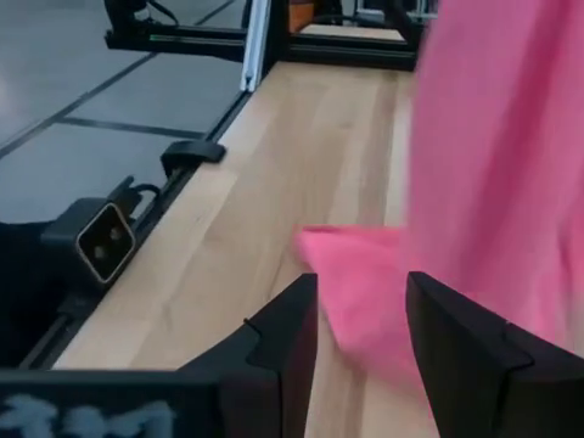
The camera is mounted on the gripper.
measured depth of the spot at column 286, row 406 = 64mm
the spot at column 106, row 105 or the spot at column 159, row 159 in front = the spot at column 159, row 159
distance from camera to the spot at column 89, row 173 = 1660mm
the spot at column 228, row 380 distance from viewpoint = 38mm
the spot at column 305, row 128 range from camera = 436mm
